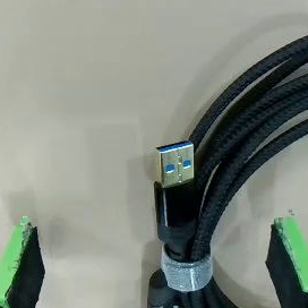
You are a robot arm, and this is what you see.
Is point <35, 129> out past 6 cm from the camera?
yes
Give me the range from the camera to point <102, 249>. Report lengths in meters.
roughly 0.159 m
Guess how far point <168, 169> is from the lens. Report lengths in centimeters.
roughly 12.8 cm
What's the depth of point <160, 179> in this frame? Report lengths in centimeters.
roughly 13.0 cm
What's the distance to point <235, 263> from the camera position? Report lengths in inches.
roughly 6.5 in
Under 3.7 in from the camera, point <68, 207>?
no
